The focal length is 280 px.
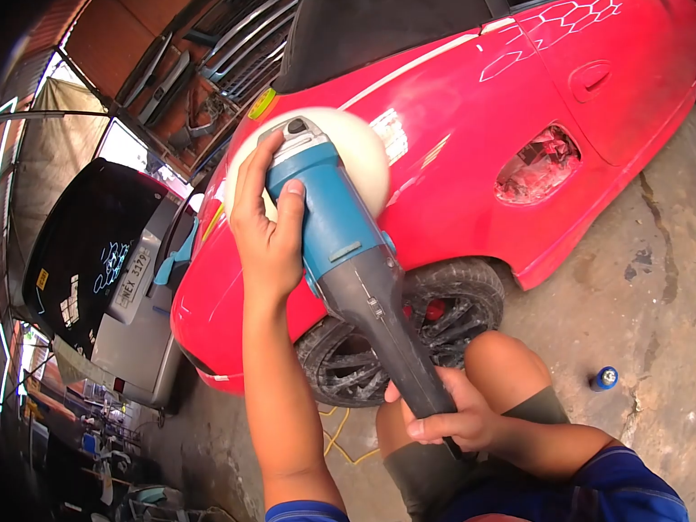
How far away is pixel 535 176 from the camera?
523 mm

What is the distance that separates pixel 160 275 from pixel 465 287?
3.239 ft

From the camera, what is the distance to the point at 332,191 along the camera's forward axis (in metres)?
0.253

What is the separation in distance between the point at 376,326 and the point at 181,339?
0.872m

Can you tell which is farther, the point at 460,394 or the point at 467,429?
the point at 460,394

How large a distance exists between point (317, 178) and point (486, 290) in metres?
0.532

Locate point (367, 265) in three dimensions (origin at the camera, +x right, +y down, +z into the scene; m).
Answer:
(0.016, 0.004, 0.234)

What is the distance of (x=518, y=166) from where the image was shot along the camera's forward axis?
52.8 centimetres

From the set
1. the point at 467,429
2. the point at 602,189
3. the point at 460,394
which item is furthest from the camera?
the point at 602,189

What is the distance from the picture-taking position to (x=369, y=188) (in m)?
0.372

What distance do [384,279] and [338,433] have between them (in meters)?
1.128

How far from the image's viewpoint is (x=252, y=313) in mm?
267

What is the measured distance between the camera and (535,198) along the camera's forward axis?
50.6cm

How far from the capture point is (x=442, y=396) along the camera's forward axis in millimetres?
226

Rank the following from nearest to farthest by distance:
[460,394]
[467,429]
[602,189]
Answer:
[467,429] → [460,394] → [602,189]

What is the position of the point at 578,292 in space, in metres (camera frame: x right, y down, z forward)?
(0.812, 0.112, 0.736)

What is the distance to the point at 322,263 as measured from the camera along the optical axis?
240 mm

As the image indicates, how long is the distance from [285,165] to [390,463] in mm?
652

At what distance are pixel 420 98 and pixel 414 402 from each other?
16.85 inches

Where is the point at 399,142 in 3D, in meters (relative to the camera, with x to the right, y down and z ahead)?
(0.082, -0.203, 0.438)

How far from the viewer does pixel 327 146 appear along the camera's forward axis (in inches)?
10.22

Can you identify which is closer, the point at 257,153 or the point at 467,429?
the point at 467,429
